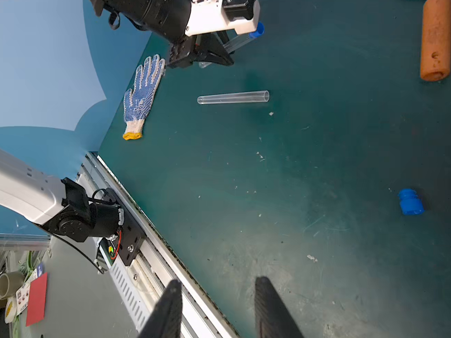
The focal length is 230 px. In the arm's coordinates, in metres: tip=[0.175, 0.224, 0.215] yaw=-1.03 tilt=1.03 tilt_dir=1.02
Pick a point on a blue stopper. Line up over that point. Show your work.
Blue stopper: pixel (409, 200)
Spot straight below the gripper: (332, 279)
Offset right in the picture ≈ 0.080 m
Offset up in the picture ≈ 0.064 m
Picture right, in the arm's axes = (cos(yaw), sin(yaw)) = (cos(-1.03), sin(-1.03)) = (0.515, -0.857)
Picture up, in the arm's axes = (-sin(yaw), cos(yaw)) = (0.857, 0.515)
Move = offset right × picture right + offset up × picture up = 0.080 × (0.515, -0.857) + 0.064 × (0.857, 0.515) = (0.096, -0.036) m
New position = tip + move = (0.175, 0.224) + (0.096, -0.036) = (0.271, 0.188) m
Length of the move = √(0.096² + (-0.036)²) = 0.103 m
Lined up before moving (within 0.02 m)? 0.103 ≥ 0.02, so no
